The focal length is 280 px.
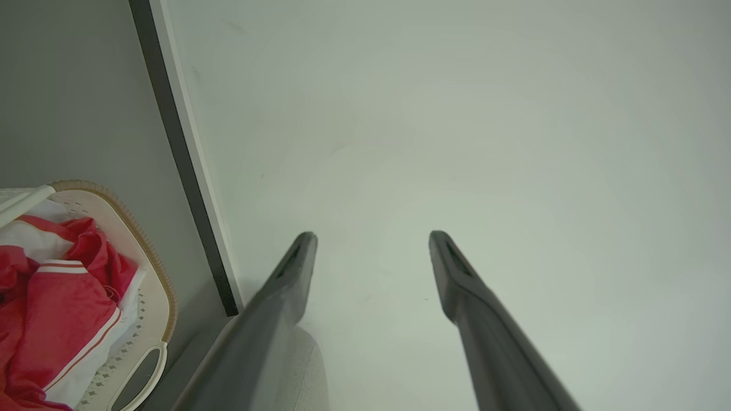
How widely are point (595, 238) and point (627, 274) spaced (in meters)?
0.146

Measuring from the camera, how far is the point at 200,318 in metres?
0.743

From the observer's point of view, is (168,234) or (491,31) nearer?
(491,31)

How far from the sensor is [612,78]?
1.502 ft

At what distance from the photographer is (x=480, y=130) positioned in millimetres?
526

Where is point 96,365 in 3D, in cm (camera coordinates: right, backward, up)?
(-37.9, -37.0, -20.8)

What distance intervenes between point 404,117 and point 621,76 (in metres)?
0.375

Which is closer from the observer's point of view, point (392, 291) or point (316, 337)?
point (392, 291)

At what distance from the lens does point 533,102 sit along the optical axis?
49.2 cm

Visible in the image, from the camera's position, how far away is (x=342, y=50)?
482 mm

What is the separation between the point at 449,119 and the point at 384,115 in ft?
0.402

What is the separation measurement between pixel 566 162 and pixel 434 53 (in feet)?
1.092

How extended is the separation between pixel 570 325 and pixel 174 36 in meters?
1.135

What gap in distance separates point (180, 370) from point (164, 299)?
27.0 centimetres

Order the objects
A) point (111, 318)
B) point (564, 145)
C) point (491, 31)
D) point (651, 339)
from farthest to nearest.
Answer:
point (651, 339)
point (564, 145)
point (491, 31)
point (111, 318)

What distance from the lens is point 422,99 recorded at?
0.509m

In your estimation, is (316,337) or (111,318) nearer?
(111,318)

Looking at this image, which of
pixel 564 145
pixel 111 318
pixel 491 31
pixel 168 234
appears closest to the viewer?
pixel 111 318

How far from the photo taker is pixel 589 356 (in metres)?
0.794

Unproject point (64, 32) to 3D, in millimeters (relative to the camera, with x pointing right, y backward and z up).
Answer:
(-444, -374, 274)

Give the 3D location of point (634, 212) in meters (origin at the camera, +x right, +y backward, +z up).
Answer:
(0.567, -0.568, 0.013)

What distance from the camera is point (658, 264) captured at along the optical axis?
2.029ft

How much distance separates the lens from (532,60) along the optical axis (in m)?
0.461
